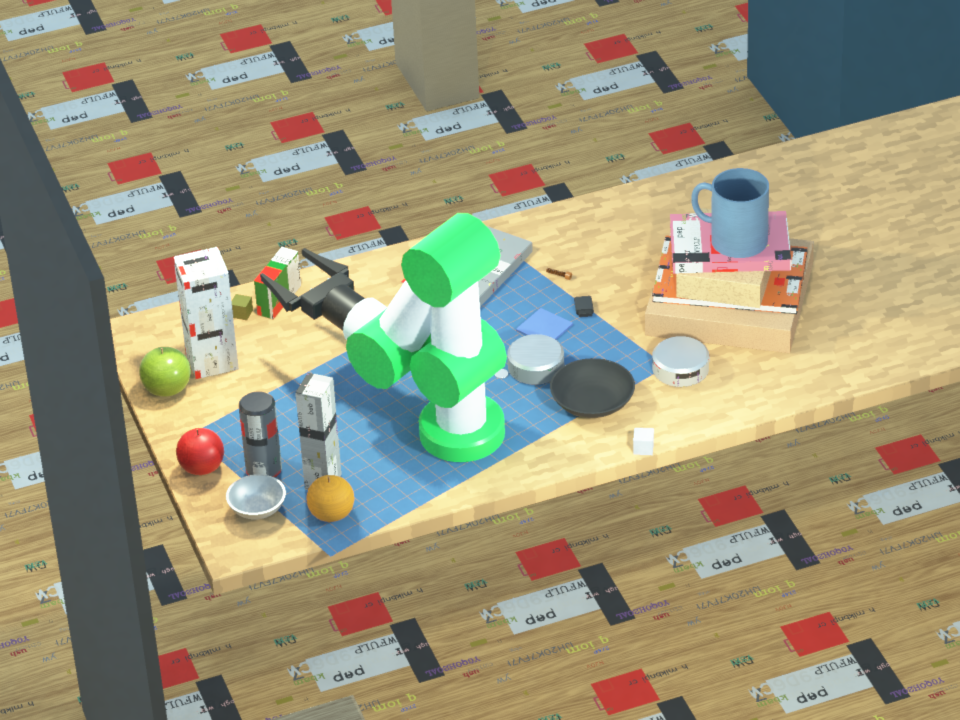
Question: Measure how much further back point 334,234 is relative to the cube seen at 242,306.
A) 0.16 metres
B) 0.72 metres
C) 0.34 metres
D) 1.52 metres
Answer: D

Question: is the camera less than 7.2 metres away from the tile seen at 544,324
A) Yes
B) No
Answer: A

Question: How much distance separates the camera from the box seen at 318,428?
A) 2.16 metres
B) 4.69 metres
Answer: B

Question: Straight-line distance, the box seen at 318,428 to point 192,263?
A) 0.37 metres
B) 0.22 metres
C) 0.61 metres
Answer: A

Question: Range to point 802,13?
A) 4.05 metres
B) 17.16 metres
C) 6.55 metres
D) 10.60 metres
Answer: C

